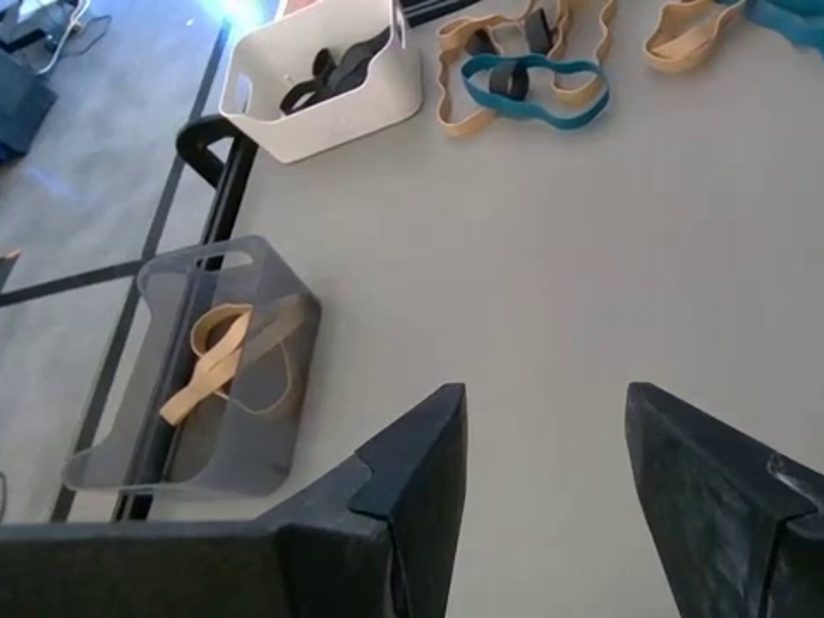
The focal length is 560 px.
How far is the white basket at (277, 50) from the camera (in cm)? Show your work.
True span ≈ 20.3 cm
Edges: (221, 114), (406, 43)
Span in the image = √((406 − 221)² + (114 − 43)²) = 198 px
Depth = focal length × true span ÷ span in the image = 560 × 20.3 ÷ 198 = 57.4 cm
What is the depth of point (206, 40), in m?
2.667
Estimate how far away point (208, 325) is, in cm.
50.4
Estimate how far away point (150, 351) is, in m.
0.477
